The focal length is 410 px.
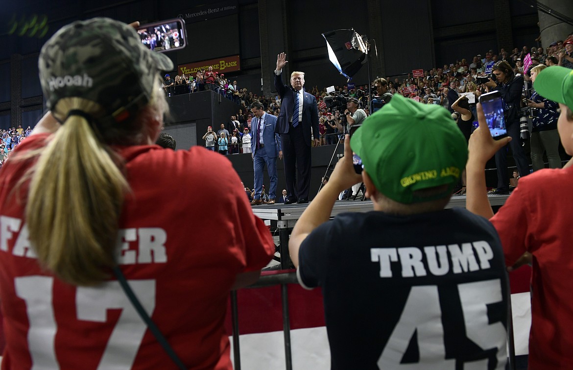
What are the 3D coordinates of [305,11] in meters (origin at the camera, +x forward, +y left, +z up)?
(19.62, -0.93, 8.35)

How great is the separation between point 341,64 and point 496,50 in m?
13.9

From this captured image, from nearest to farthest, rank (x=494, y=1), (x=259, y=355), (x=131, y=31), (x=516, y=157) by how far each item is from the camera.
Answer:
(x=131, y=31) < (x=259, y=355) < (x=516, y=157) < (x=494, y=1)

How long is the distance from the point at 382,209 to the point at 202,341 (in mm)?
490

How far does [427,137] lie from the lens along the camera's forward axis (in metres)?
0.88

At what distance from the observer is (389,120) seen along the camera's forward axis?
908 mm

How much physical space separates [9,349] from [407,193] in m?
0.91

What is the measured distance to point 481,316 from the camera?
86cm

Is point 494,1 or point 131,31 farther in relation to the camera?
point 494,1

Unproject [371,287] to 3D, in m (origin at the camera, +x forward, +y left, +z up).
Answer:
(0.86, -0.18, -0.22)

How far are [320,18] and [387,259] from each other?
20.2 meters

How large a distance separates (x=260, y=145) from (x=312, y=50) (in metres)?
12.5

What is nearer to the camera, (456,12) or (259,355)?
(259,355)

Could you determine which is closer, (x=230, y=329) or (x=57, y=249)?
(x=57, y=249)

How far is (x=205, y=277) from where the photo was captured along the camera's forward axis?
801 millimetres

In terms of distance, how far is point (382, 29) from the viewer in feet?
60.4

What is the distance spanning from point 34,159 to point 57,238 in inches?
8.8

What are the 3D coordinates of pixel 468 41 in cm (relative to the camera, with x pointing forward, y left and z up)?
(1772, -791, 620)

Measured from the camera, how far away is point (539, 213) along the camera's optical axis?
3.44 ft

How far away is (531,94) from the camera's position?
23.8 ft

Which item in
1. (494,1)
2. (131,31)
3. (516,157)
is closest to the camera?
(131,31)

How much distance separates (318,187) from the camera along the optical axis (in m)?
12.2

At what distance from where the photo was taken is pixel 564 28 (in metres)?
12.9
